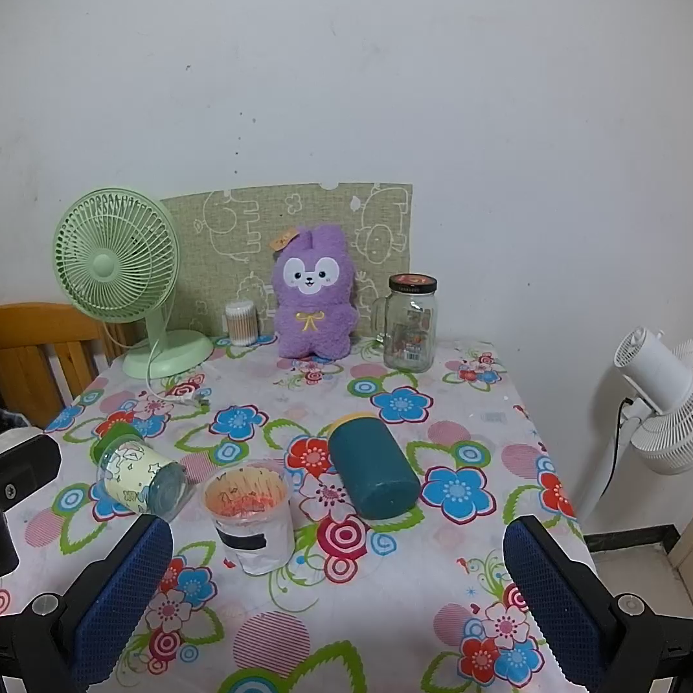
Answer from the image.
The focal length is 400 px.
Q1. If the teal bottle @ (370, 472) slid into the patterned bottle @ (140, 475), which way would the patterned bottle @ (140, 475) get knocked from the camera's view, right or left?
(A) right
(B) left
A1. B

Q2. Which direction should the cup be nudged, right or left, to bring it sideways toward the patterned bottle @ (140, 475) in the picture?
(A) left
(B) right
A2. A

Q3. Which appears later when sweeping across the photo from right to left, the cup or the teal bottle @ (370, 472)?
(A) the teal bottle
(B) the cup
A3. B

